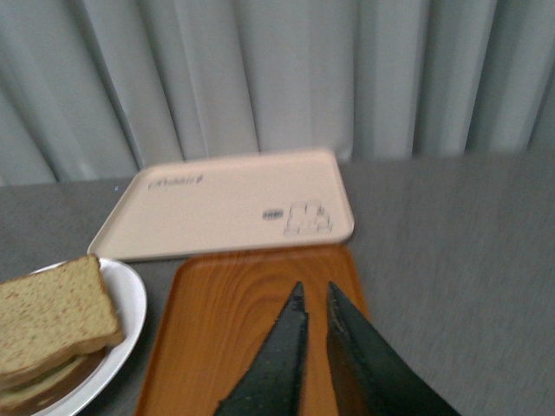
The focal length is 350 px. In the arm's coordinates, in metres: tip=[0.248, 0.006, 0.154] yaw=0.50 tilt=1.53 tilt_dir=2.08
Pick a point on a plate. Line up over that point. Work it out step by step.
Plate: at (130, 308)
Going straight down, the gripper lands: below the picture
Gap right in the picture ≈ -0.192 m
Gap up in the picture ≈ 0.182 m
Picture right, in the arm's axes = (cos(yaw), sin(yaw)) = (cos(0.50), sin(0.50)) = (0.878, 0.479)
Picture up, in the arm's axes = (-sin(yaw), cos(yaw)) = (-0.479, 0.878)
Move = gap right × picture right + gap up × picture up = -0.192 × (0.878, 0.479) + 0.182 × (-0.479, 0.878) = (-0.256, 0.068) m
New position = tip + move = (0.248, 0.006) + (-0.256, 0.068) = (-0.008, 0.074) m
Length of the move = √((-0.256)² + 0.068²) = 0.265 m
Lined up before the move (within 0.02 m)? 0.265 ≥ 0.02, so no
